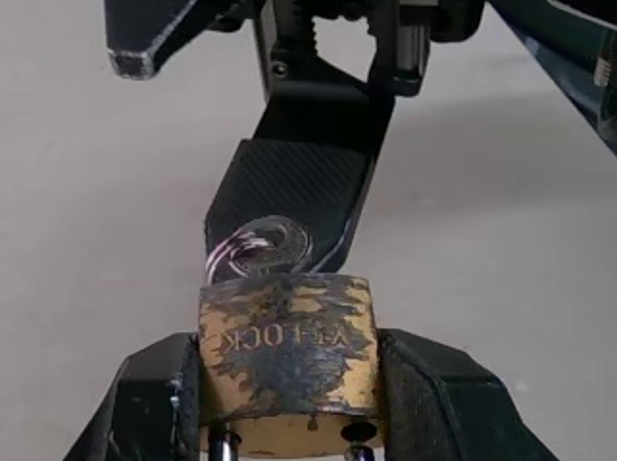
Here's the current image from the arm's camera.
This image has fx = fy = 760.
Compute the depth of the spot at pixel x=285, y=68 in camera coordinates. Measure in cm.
The camera sees the spot at pixel x=285, y=68 at a depth of 16.6 centimeters.
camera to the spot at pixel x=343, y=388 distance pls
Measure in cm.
The range from the camera to the spot at pixel x=343, y=388 is 9.2 centimeters.
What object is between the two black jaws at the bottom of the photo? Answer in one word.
Padlock
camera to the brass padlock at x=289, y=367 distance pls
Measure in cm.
The camera is separated from the brass padlock at x=289, y=367 by 9.3 centimeters.
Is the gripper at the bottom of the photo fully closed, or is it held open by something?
Held partly open, gripping something
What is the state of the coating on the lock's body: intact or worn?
Worn and patchy
